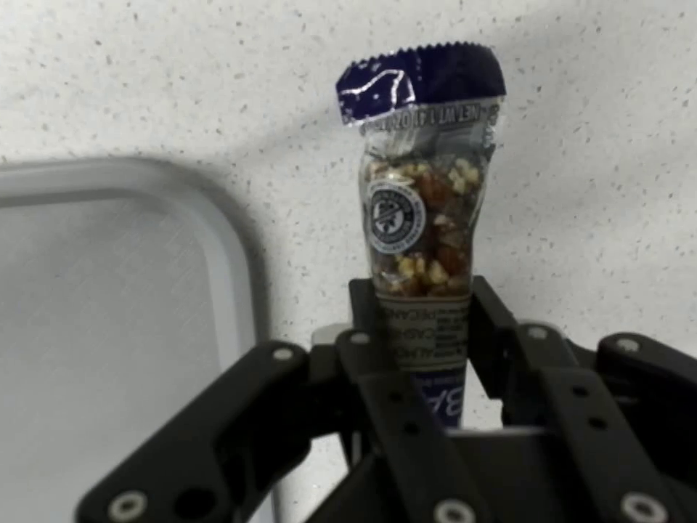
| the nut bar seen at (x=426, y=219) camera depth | 14 cm |
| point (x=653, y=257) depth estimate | 30 cm |
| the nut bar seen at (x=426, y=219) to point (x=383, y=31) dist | 13 cm |
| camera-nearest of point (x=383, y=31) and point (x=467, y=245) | point (x=467, y=245) |
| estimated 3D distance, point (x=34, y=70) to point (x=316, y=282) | 16 cm |
